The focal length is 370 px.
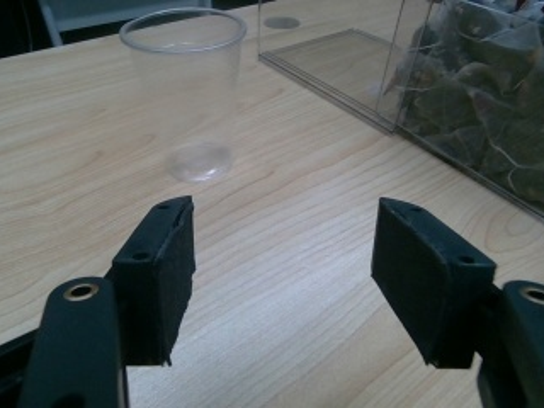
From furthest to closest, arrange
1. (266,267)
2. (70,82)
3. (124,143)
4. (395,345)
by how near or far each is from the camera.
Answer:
(70,82), (124,143), (266,267), (395,345)

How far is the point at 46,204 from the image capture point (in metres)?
0.227

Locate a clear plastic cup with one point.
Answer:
(187, 85)

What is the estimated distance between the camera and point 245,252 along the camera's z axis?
8.18 inches

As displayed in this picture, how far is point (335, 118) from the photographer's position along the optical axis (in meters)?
0.318

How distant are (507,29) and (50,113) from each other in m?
0.338

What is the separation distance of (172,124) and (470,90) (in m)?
0.190

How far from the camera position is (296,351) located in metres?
0.169

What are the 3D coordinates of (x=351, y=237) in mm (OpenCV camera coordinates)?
(46, 20, 220)

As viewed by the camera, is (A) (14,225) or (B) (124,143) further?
(B) (124,143)

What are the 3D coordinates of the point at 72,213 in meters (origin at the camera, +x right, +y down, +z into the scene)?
(-0.125, 0.006, 0.223)

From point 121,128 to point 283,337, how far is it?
0.706 ft

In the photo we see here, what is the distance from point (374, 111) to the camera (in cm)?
30.4

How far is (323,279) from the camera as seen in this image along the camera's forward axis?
198 mm

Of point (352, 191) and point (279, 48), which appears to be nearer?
point (352, 191)

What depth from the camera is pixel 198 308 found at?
0.181m

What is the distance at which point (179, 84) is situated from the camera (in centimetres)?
19.3

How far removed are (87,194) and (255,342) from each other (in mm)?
149
